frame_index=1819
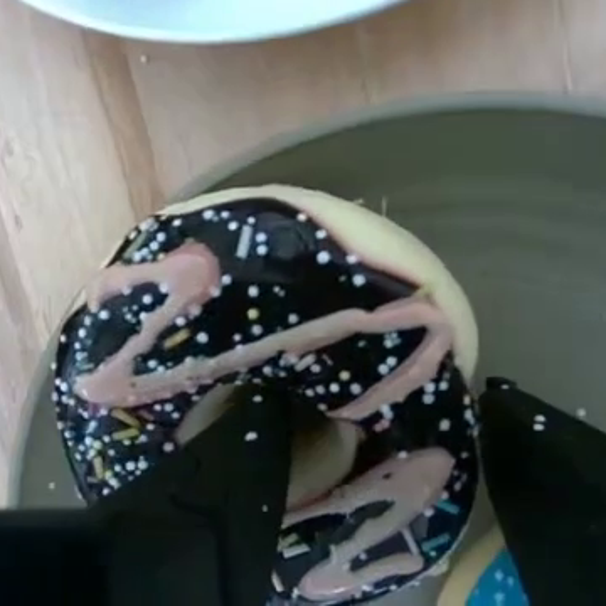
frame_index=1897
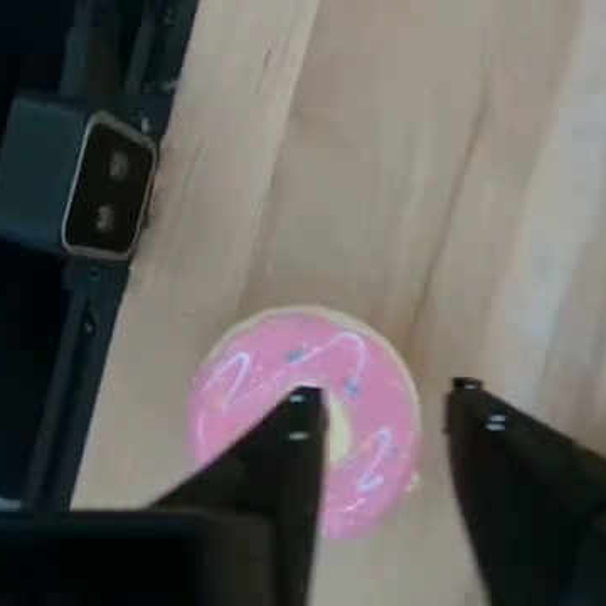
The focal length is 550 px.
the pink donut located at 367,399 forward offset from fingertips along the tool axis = 2.3 inches
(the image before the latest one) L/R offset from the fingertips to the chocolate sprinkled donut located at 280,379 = Left: 0.7 inches
